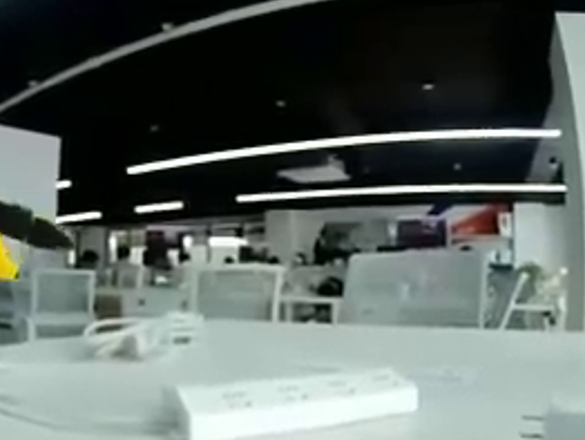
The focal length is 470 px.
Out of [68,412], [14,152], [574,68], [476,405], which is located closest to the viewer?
[68,412]

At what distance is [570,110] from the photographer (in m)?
2.540

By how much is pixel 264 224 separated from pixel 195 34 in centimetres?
217.0

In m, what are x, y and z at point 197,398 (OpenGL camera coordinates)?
(-0.074, -0.138, -0.343)

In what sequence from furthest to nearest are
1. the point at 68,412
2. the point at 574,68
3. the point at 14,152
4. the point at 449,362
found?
the point at 14,152 > the point at 574,68 > the point at 449,362 > the point at 68,412

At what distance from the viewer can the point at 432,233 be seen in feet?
15.454

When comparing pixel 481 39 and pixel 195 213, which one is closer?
pixel 481 39

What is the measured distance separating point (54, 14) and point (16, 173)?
2193 mm

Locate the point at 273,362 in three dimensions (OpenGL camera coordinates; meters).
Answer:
(-0.027, -0.204, -0.653)

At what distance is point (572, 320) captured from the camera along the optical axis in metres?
2.453

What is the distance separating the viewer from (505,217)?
4536 mm

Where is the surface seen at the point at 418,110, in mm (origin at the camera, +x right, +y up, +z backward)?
(1209, 1082, -4367)

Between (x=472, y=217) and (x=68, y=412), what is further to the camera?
(x=472, y=217)

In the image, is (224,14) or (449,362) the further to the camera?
(224,14)

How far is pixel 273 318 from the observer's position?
85.35 inches

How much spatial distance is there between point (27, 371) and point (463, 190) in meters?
4.852

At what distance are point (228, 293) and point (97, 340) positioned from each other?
154.8cm

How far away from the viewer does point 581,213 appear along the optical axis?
2410 mm

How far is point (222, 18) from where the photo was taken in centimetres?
308.7

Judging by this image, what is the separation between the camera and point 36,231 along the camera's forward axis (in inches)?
14.43

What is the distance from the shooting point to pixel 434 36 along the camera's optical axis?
3.303m

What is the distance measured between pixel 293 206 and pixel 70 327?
2693mm

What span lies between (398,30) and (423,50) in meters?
0.315
